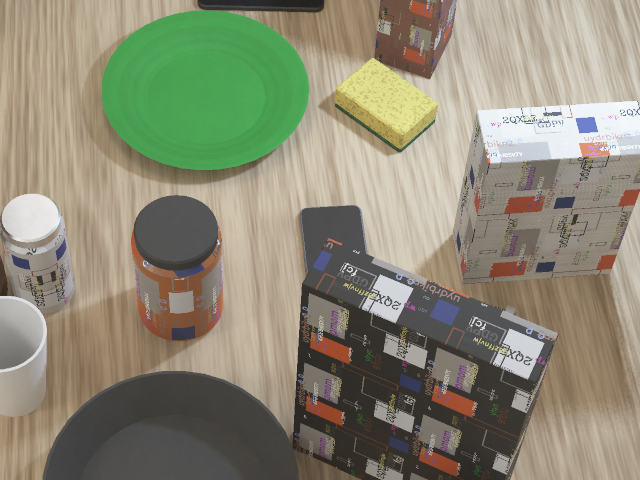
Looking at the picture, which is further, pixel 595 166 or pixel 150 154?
pixel 150 154

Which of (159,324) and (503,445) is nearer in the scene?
(503,445)

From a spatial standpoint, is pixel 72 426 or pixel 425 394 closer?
pixel 425 394

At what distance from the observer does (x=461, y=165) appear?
1714 mm

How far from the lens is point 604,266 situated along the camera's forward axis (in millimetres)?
1625

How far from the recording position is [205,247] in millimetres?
1462

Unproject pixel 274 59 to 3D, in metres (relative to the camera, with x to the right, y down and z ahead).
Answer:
(-0.053, -0.209, 1.773)

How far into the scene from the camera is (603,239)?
1581 millimetres

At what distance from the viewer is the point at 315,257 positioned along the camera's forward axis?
162.6 centimetres

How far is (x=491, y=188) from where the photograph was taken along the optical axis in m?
1.483

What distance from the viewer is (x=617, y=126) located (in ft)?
4.858

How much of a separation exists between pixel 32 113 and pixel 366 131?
0.378 meters

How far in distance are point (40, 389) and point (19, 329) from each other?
0.204ft

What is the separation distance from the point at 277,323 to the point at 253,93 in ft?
1.005

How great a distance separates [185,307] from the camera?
4.958ft

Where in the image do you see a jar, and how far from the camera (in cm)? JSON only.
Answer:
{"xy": [178, 267], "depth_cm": 145.7}

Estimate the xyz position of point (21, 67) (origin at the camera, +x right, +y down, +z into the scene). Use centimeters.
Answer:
(-34.4, -19.9, 176.8)

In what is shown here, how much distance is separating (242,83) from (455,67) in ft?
0.824
